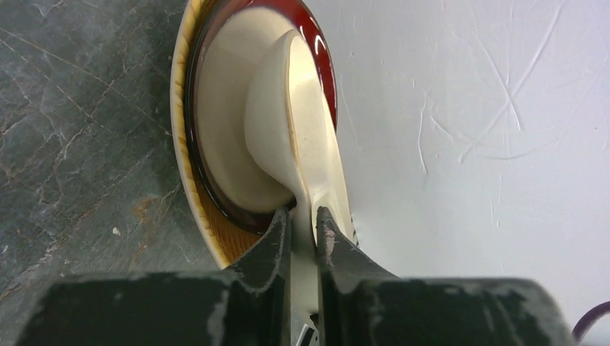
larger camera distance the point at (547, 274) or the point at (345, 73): the point at (547, 274)
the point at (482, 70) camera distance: 355 millimetres
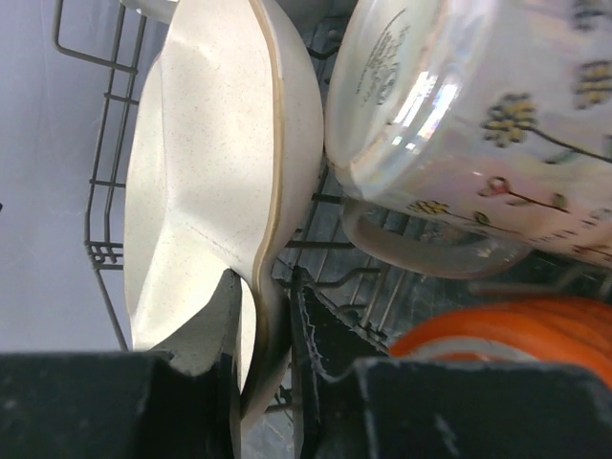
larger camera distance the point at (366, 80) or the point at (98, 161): the point at (98, 161)
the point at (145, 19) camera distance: 384 millimetres
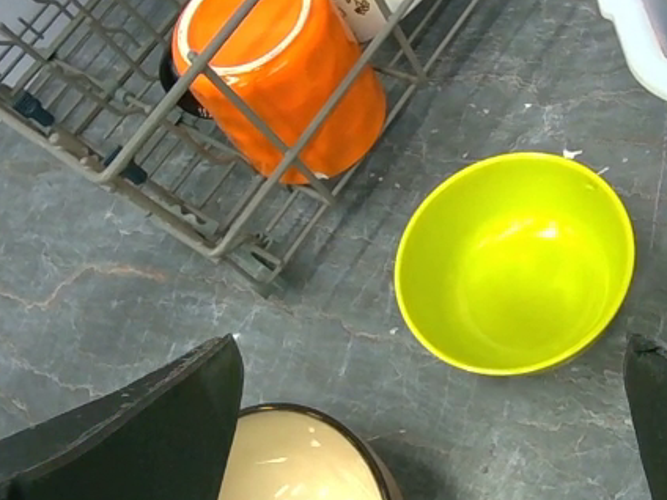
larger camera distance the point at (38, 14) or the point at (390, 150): the point at (38, 14)
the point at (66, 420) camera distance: 104 millimetres
